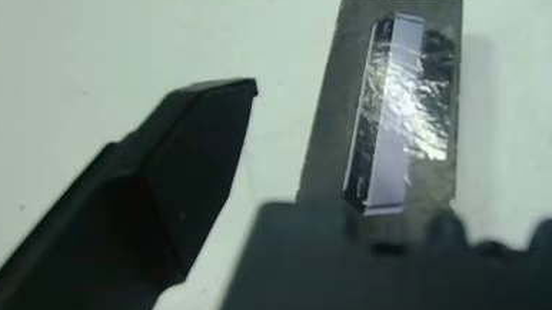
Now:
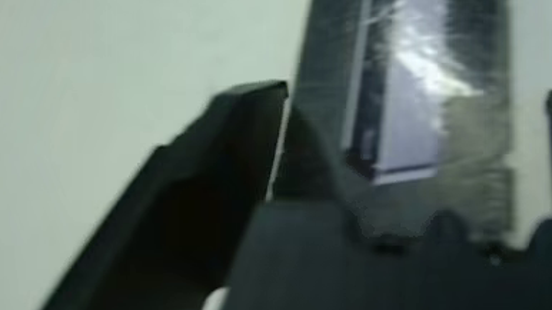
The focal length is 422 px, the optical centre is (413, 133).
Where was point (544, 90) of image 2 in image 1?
[478, 157]
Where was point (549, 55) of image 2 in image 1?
[484, 131]
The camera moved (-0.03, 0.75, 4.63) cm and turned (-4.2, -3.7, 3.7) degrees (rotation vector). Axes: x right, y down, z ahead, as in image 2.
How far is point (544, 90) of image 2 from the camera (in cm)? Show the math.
In image 1: (478, 157)
Lens distortion: small
Corrected for the turn = (478, 157) rotated by (4.2, 3.7, -3.7) degrees = (507, 121)
Shift in x = 507 - 544 = -37 px
Pixels from centre = 507 - 413 = 94 px
Depth = (focal length * move right - pixels from centre * move ahead) / shift = (422 * (-0.03) - 94 * 4.63) / (-37) = (-12.66 - 435.22) / (-37) = -447.88 / (-37) = 12.1 cm
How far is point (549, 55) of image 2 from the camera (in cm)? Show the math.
In image 1: (484, 131)
Lens distortion: small
Corrected for the turn = (484, 131) rotated by (4.2, 3.7, -3.7) degrees = (511, 94)
Shift in y = 94 - 55 = 39 px
Pixels from centre = 94 - 133 = -39 px
Depth = (focal length * move down - pixels from centre * move ahead) / shift = (422 * 0.75 - (-39) * 4.63) / 39 = (316.5 - (-180.57)) / 39 = 497.07 / 39 = 12.7 cm
